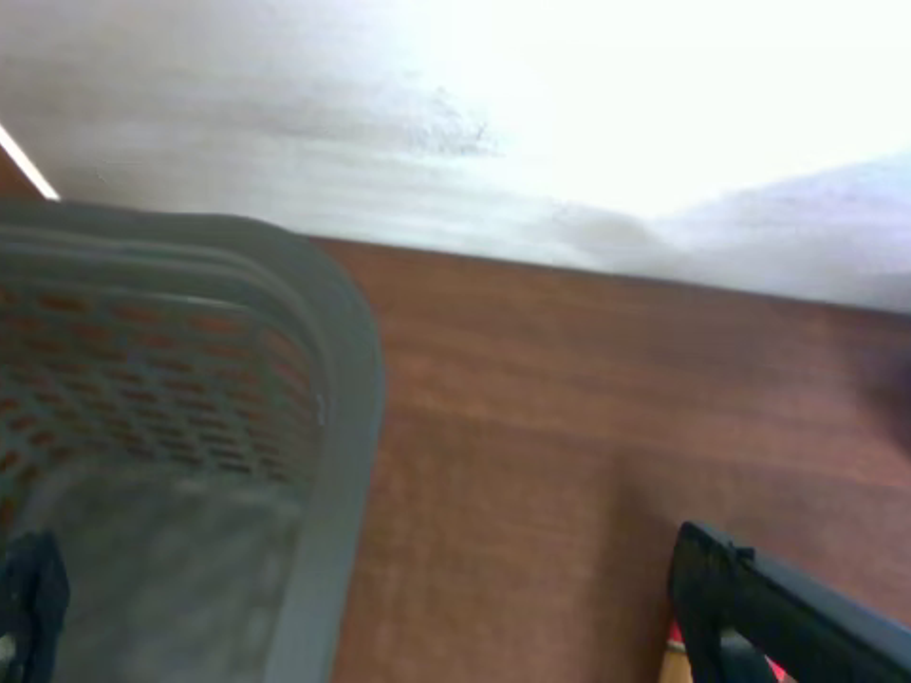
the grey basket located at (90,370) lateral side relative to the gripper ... left
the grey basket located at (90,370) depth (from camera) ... 33 centimeters
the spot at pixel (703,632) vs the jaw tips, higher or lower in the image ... lower
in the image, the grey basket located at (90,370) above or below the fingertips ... above
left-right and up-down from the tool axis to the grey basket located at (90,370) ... left 15 centimeters, down 9 centimeters
